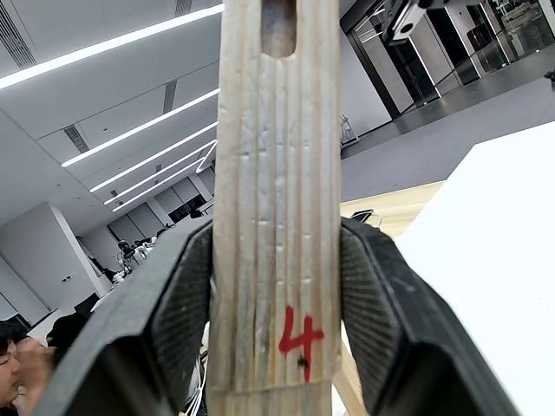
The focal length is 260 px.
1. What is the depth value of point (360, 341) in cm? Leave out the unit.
6.9
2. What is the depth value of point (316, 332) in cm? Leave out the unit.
7.6
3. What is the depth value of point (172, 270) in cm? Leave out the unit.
6.1
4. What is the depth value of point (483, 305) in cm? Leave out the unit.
36.3
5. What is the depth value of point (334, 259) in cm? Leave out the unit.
7.9
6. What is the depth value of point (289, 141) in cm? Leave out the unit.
7.8
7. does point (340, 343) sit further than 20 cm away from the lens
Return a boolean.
false
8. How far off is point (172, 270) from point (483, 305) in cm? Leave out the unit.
44.8
